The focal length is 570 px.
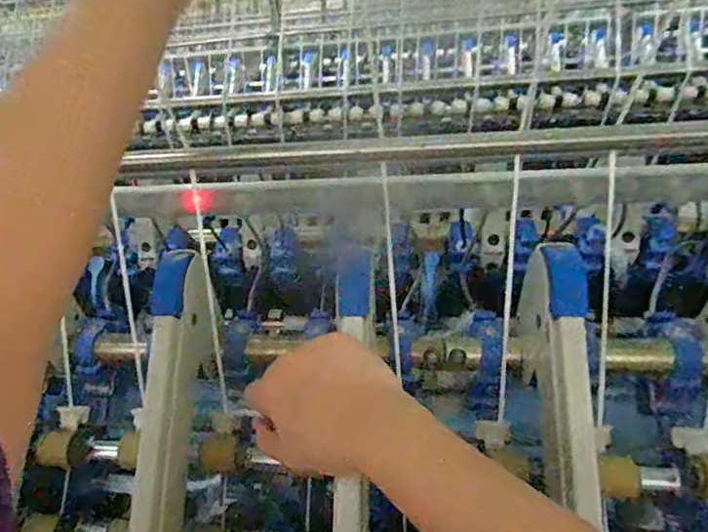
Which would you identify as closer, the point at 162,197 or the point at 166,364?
the point at 166,364

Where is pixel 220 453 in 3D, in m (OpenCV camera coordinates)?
(-0.108, 0.151, 0.438)

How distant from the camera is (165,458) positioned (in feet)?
1.252

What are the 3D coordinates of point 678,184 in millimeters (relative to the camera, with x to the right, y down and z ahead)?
(250, -62, 484)

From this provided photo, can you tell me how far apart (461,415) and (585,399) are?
111mm

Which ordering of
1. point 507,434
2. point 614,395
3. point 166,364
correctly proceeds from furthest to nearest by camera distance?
point 614,395 > point 507,434 > point 166,364

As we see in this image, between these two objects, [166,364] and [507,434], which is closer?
[166,364]

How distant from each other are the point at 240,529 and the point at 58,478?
0.535ft

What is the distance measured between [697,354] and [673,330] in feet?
0.084

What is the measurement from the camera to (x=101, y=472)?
18.05 inches

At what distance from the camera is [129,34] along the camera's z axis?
0.303 metres

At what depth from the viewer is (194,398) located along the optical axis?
1.386 feet

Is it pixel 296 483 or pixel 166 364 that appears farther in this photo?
pixel 296 483

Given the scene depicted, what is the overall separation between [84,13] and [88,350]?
0.305m

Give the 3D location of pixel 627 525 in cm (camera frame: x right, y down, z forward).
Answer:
(20.5, 19.9, 44.8)

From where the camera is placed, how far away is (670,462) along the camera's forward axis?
17.23 inches

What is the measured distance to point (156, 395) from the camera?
384mm

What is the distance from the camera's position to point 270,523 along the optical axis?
43.0 cm

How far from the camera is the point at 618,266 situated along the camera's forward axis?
25.92 inches

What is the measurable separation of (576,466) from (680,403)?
14.2cm

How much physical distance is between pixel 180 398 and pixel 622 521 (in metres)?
0.352

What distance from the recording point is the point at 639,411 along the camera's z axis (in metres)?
0.470

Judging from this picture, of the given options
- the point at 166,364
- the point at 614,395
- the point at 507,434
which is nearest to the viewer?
the point at 166,364
